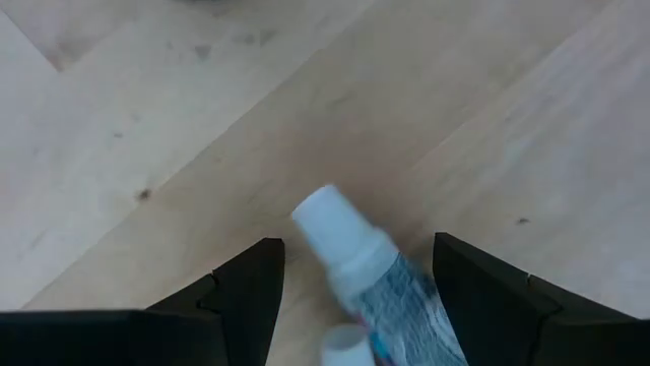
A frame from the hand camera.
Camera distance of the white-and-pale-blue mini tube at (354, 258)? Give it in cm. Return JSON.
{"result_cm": 10.3}
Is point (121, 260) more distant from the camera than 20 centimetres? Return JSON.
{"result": false}
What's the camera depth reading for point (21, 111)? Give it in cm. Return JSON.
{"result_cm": 11.4}
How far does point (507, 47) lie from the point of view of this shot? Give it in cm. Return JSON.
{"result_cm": 10.7}
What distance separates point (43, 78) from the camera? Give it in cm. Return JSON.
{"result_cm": 11.2}
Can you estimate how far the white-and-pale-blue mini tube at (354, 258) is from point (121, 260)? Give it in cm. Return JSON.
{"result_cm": 8.7}
